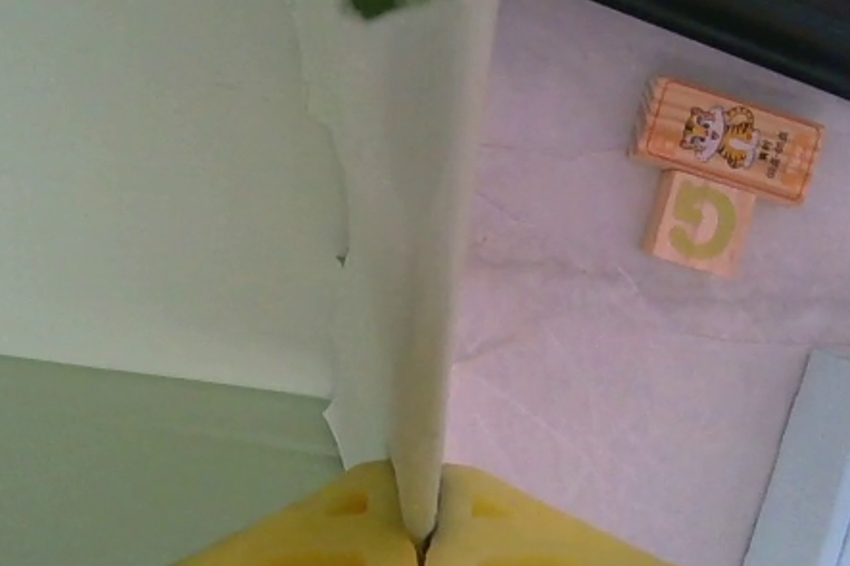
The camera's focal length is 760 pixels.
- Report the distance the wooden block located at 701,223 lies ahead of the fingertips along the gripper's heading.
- about 16.2 cm
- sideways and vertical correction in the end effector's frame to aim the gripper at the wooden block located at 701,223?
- 9.8 cm to the right / 3.9 cm down
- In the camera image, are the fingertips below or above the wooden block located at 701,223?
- below
